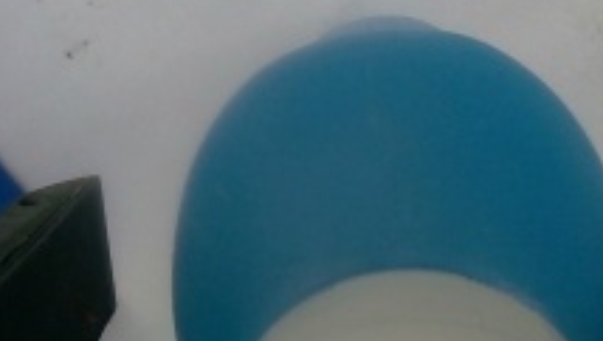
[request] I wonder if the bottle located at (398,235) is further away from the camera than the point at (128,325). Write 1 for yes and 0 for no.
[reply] 0
